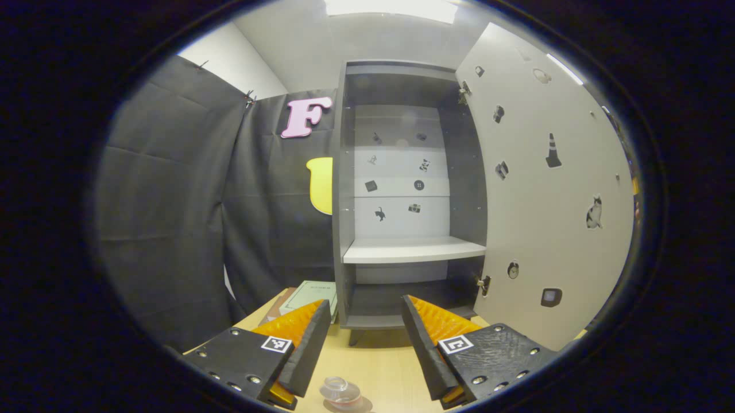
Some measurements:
(1) What's the depth to the books at (304, 294)? No need to be exact.
Solution: Depth: 0.58 meters.
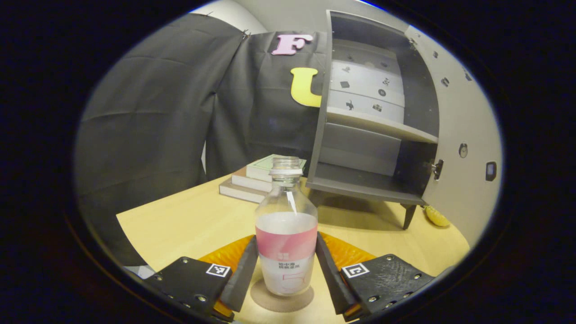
(2) What's the depth to pixel (218, 263)? No need to be exact.
Solution: Depth: 0.08 meters.
